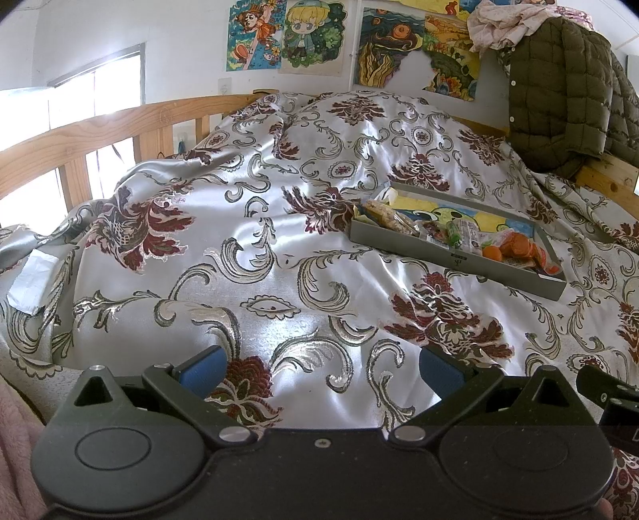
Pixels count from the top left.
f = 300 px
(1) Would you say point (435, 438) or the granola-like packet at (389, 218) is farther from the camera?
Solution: the granola-like packet at (389, 218)
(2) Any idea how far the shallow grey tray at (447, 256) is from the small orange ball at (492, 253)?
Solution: 76 millimeters
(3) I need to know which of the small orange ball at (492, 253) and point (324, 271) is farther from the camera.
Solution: the small orange ball at (492, 253)
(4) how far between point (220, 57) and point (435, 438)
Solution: 1465 millimeters
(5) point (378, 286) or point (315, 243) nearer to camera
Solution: point (378, 286)
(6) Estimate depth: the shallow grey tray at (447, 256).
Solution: 399 millimeters
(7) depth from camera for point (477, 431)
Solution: 56 millimeters
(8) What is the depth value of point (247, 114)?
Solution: 784 millimeters
